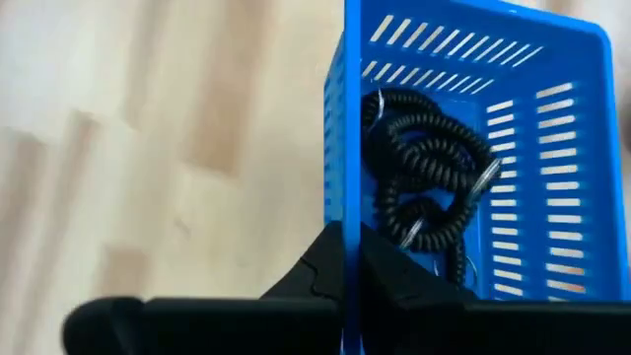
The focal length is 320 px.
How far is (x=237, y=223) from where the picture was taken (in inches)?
10.83

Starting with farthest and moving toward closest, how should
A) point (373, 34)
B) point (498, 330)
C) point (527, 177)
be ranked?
point (527, 177) > point (373, 34) > point (498, 330)

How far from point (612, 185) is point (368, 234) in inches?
4.65

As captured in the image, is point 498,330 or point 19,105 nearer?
point 498,330

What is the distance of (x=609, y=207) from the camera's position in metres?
0.134

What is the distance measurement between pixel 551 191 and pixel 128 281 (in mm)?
299

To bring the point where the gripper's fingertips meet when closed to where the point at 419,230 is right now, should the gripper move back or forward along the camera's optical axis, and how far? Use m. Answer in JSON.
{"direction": "forward", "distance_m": 0.046}

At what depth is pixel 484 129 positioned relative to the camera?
0.189 meters

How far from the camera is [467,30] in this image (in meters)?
0.138

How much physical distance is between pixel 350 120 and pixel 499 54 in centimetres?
10.6

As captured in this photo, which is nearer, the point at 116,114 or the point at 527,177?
the point at 527,177

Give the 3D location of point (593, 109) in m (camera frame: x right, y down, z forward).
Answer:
(0.124, -0.031, 0.141)

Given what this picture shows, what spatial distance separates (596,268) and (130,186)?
1.000 ft

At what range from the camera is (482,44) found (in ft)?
0.480

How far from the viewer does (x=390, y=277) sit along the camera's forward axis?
6.6 centimetres

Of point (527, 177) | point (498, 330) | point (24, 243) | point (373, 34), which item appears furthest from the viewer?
point (24, 243)

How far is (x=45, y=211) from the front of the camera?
25.3cm

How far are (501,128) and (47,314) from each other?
0.351 m

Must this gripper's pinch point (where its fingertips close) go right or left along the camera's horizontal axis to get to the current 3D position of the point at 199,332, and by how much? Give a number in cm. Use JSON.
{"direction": "left", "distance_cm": 2.4}

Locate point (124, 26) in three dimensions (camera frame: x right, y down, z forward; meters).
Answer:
(-0.163, -0.130, 0.269)

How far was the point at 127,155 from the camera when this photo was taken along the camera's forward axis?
0.264m

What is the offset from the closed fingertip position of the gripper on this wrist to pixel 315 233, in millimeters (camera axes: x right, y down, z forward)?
(-12, 29, 175)

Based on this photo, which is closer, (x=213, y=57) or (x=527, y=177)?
(x=527, y=177)

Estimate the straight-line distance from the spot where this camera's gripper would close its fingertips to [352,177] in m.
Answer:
0.027

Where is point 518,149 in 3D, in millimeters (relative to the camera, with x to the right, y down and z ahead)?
(109, -16, 171)

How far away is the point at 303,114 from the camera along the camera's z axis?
0.288 metres
